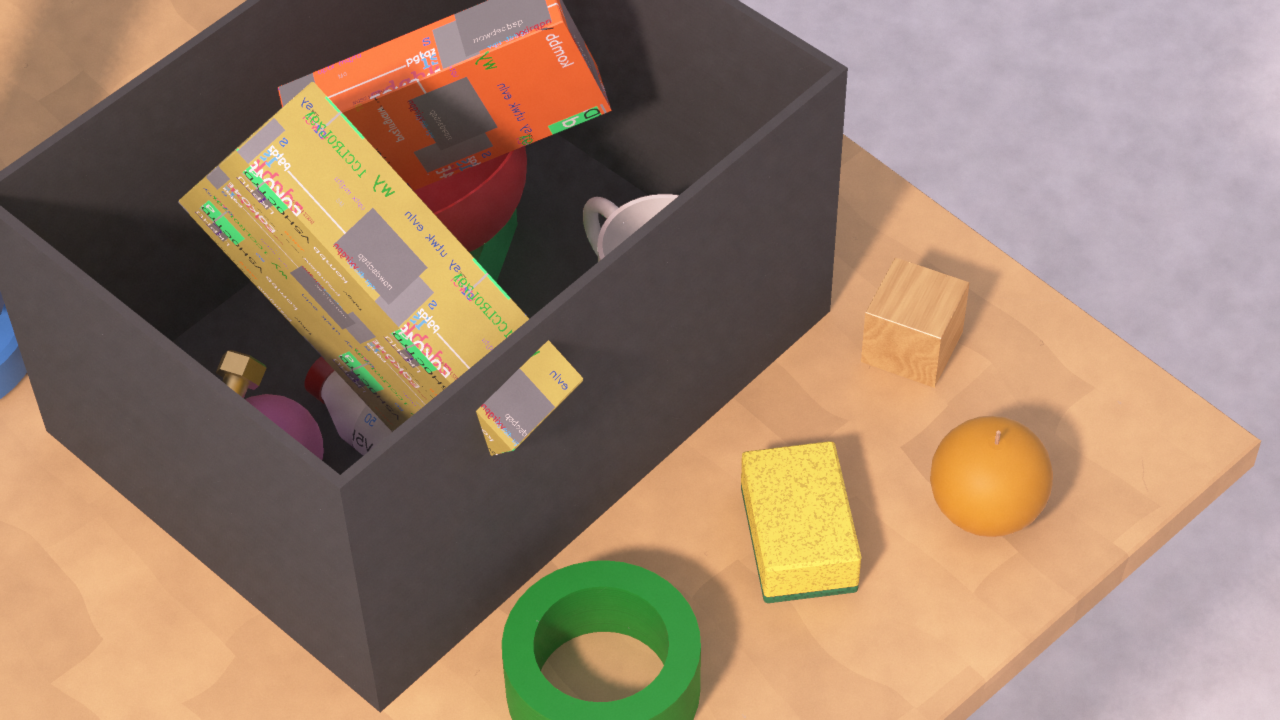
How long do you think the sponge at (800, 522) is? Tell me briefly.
Estimated 0.3 feet.
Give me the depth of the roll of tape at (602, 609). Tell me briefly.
Estimated at 4.8 feet.
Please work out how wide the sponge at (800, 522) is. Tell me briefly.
Best guess: 0.2 feet.
